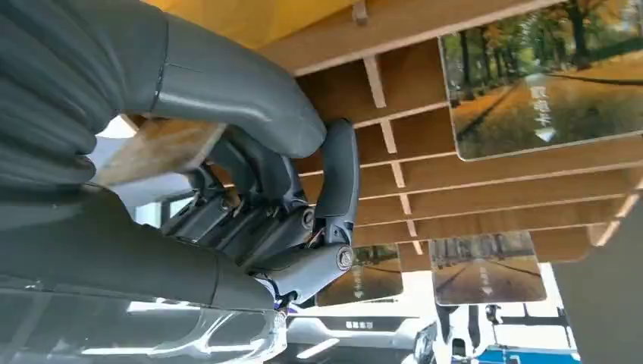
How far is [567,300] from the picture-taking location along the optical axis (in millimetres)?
260

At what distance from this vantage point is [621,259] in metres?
0.260

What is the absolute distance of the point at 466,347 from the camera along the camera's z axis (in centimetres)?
175.1

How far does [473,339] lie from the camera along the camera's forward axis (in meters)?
1.784
